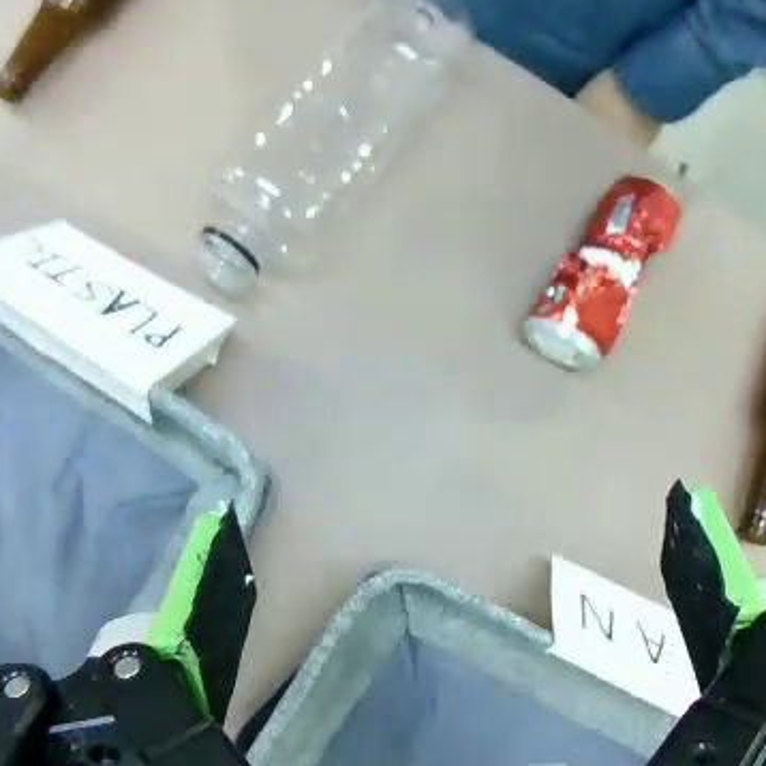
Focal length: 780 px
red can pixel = (602, 270)
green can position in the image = No green can in this image
